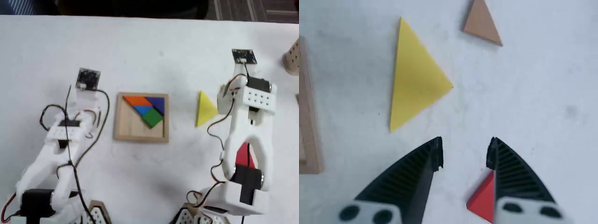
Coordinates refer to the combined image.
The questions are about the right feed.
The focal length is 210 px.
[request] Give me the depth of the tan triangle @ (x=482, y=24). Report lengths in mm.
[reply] 155 millimeters.
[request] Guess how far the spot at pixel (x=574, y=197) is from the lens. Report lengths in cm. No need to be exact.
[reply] 20 centimeters.
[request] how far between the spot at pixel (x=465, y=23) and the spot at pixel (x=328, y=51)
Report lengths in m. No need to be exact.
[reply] 0.11 meters.
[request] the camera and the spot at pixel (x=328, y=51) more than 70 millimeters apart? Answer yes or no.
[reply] Yes.
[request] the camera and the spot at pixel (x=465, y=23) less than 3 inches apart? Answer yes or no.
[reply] No.
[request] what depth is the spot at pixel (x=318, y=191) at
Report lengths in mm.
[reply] 198 millimeters.
